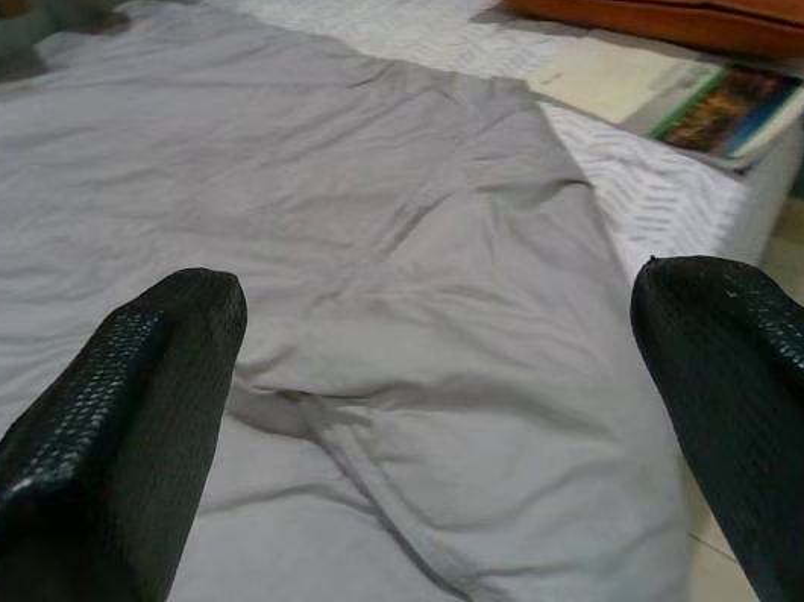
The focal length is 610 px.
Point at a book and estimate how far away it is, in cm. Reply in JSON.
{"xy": [722, 109], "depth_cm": 65.2}
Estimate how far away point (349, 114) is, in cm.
71.4
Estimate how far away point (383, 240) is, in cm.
49.9
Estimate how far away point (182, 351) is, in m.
0.076
